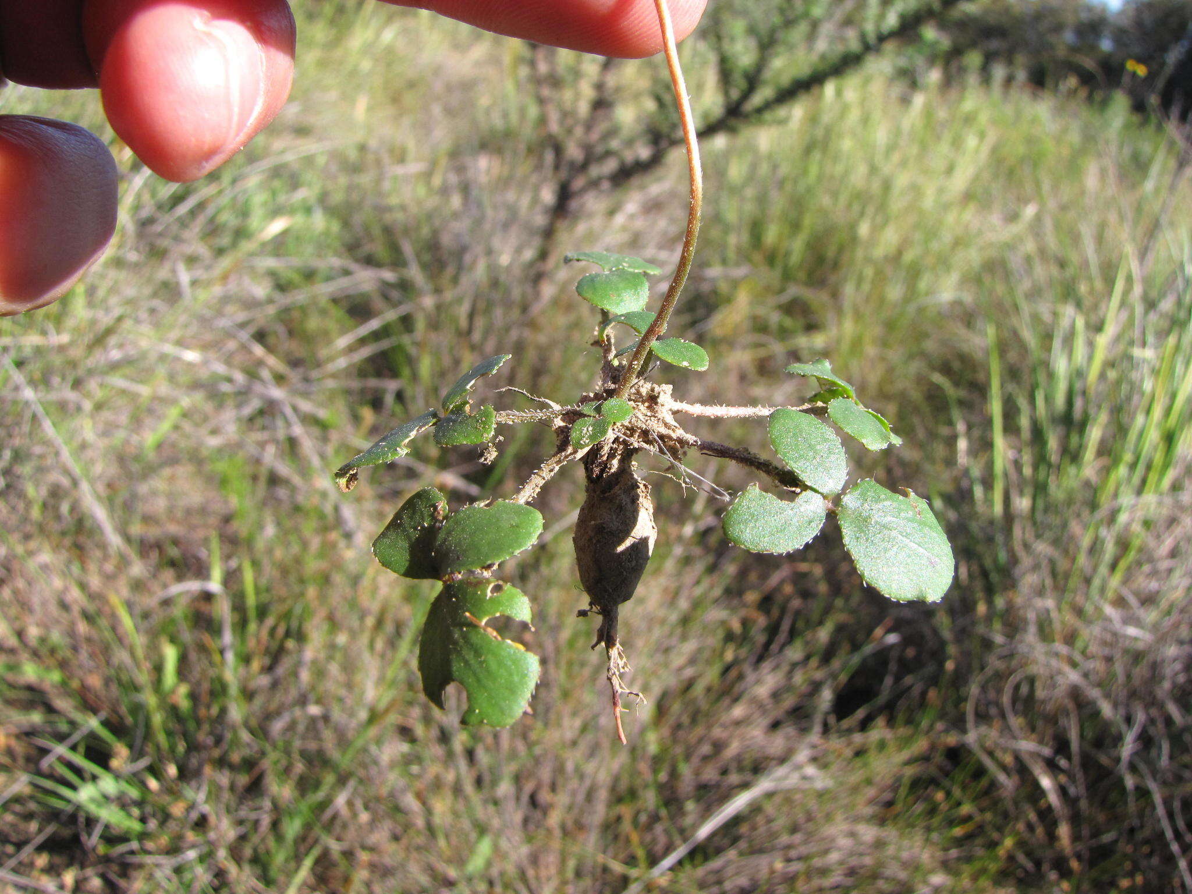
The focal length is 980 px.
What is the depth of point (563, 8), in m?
0.137
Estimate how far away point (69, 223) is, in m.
0.139
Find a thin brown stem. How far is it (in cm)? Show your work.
Pixel: (747, 461)
Opposite edges: (684, 436), (806, 485)
Apparent span = sqrt((806 - 684)^2 + (485 - 436)^2) = 131 px
Physical span ≈ 1.3 cm
Depth = focal length * physical span / apparent span = 980 * 1.3 / 131 = 9.7 cm
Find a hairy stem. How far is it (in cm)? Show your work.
Pixel: (730, 410)
Opposite edges: (666, 408), (818, 405)
Apparent span = sqrt((818 - 666)^2 + (408 - 405)^2) = 152 px
Physical span ≈ 1.5 cm
Depth = focal length * physical span / apparent span = 980 * 1.5 / 152 = 9.7 cm
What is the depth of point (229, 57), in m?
0.129
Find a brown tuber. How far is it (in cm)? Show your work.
Pixel: (613, 535)
Opposite edges: (608, 648), (615, 447)
Apparent span = sqrt((615 - 608)^2 + (648 - 447)^2) = 201 px
Physical span ≈ 2.1 cm
Depth = focal length * physical span / apparent span = 980 * 2.1 / 201 = 10.2 cm
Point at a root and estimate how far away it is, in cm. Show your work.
Pixel: (618, 685)
Opposite edges: (603, 625), (625, 744)
Apparent span = sqrt((625 - 603)^2 + (744 - 625)^2) = 121 px
Physical span ≈ 1.3 cm
Depth = focal length * physical span / apparent span = 980 * 1.3 / 121 = 10.5 cm
